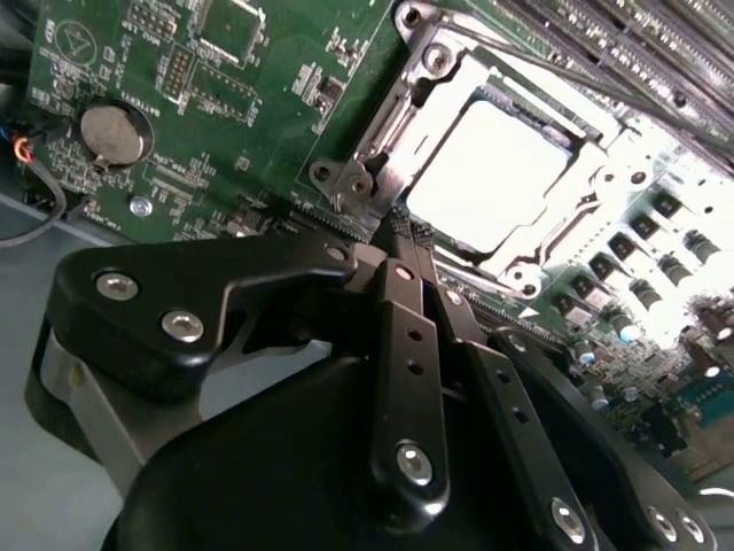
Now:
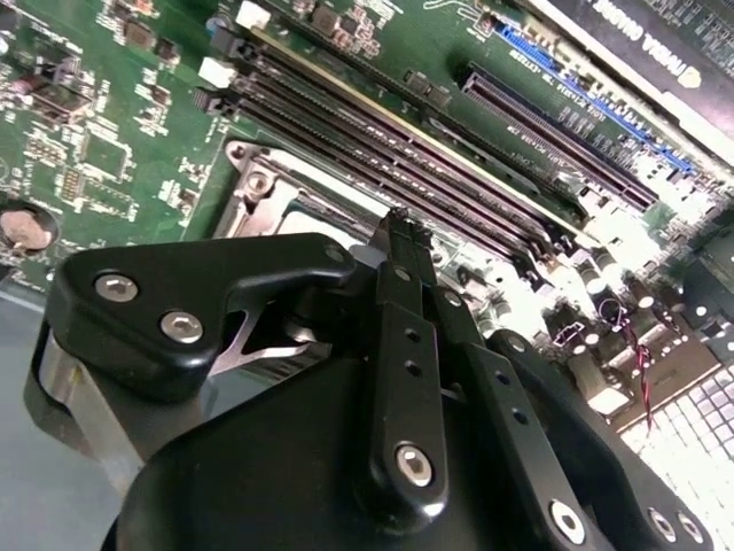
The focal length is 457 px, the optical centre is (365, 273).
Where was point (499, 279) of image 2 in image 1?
[708, 209]
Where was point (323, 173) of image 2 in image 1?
[521, 50]
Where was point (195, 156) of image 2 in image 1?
[351, 27]
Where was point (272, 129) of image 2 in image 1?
out of view
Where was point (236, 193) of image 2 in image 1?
[404, 76]
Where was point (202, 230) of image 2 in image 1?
[340, 137]
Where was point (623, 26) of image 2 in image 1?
out of view
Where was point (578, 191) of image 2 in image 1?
out of view
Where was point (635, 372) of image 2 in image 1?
out of view
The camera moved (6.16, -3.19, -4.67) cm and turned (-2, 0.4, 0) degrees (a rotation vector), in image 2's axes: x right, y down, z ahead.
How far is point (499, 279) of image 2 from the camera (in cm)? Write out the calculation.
Same point in image 1: (708, 209)
Lens distortion: small
Corrected for the turn = (708, 209) rotated by (2, -0.4, 0) degrees = (705, 193)
Shift in x = 705 - 499 = 206 px
Pixels from centre = 705 - 365 = 340 px
Depth = (focal length * move right - pixels from centre * move ahead) / shift = (457 * 6.16 - 340 * (-4.67)) / 206 = (2815.12 - (-1587.8)) / 206 = 4402.92 / 206 = 21.4 cm
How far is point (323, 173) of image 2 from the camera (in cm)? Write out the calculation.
Same point in image 1: (521, 50)
Lens distortion: small
Corrected for the turn = (521, 50) rotated by (2, -0.4, 0) degrees = (520, 30)
Shift in x = 520 - 323 = 197 px
Pixels from centre = 520 - 365 = 155 px
Depth = (focal length * move right - pixels from centre * move ahead) / shift = (457 * 6.16 - 155 * (-4.67)) / 197 = (2815.12 - (-723.85)) / 197 = 3538.97 / 197 = 18.0 cm
